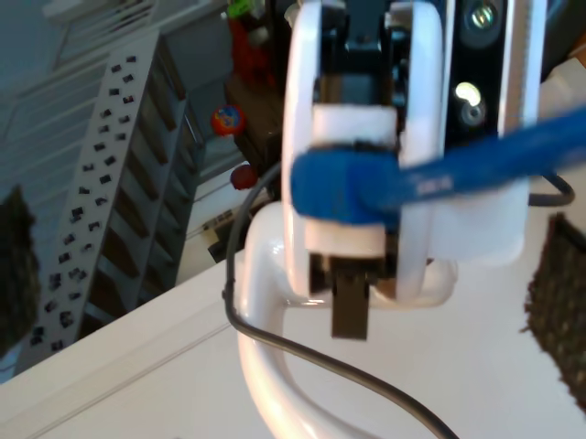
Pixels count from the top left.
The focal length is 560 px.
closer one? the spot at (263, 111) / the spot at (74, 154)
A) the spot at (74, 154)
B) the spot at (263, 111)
A)
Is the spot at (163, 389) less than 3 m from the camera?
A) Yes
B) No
A)
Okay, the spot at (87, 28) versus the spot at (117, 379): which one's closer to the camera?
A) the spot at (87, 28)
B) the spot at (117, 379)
B)
